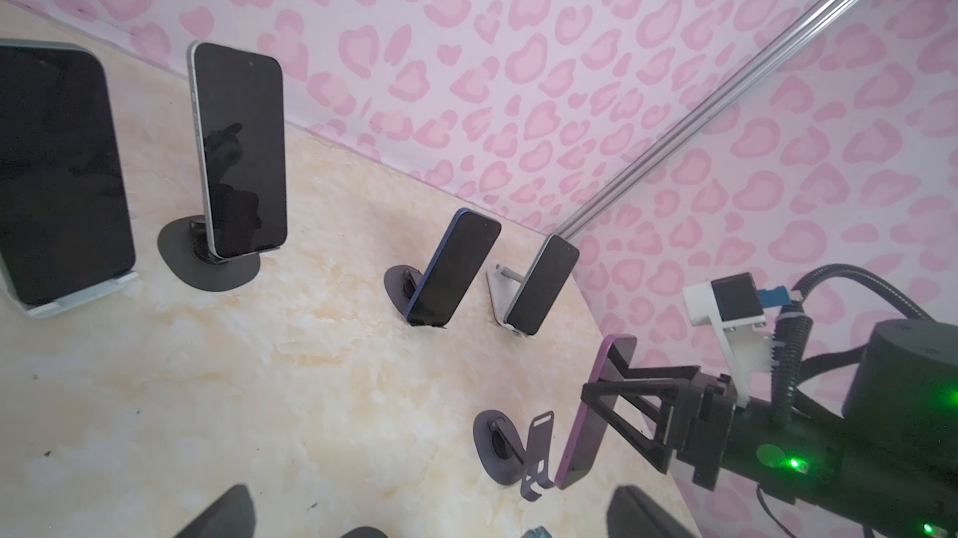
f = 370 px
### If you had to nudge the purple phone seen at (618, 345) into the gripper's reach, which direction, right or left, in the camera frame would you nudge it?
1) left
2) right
1

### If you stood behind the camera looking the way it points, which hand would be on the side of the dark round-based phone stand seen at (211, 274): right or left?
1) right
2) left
2

